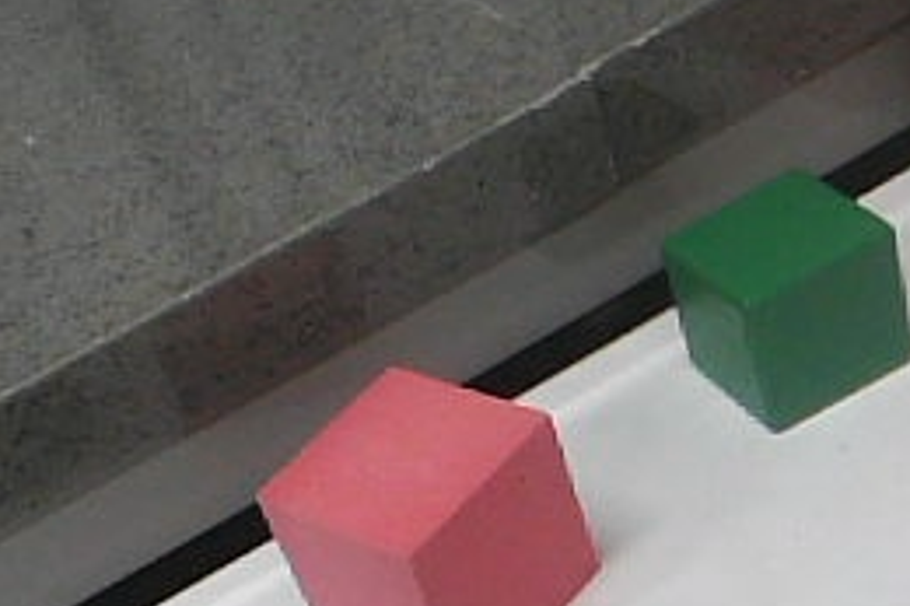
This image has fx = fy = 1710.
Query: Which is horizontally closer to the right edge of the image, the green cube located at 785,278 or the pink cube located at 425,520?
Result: the green cube
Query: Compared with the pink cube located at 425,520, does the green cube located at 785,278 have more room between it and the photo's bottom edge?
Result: yes
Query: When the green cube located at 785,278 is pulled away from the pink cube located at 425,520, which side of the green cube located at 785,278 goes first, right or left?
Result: right
